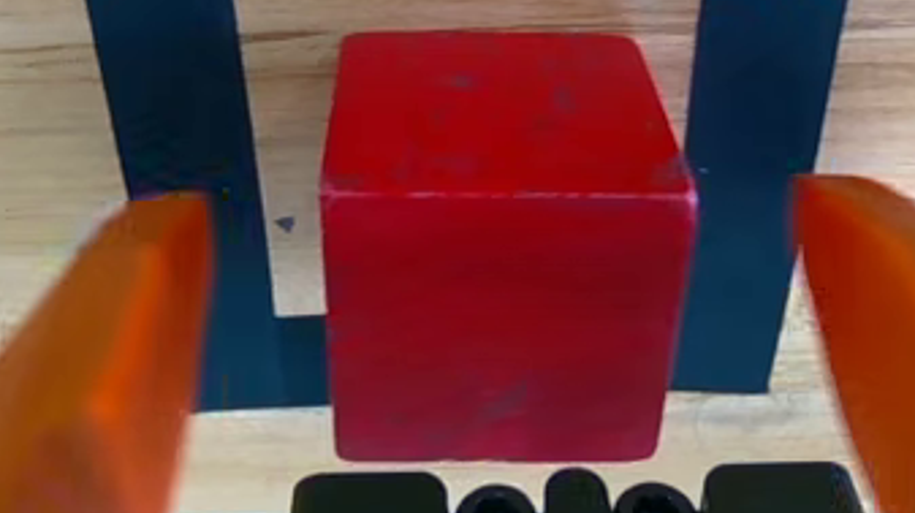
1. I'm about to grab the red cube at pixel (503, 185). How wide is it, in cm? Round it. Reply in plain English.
Width-wise, the red cube at pixel (503, 185) comes in at 4 centimetres.
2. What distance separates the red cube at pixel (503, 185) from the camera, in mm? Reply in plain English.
The z-distance from the camera to the red cube at pixel (503, 185) is 107 millimetres.
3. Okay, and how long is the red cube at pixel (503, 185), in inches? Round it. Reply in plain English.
At its longest, the red cube at pixel (503, 185) measures roughly 2 inches.
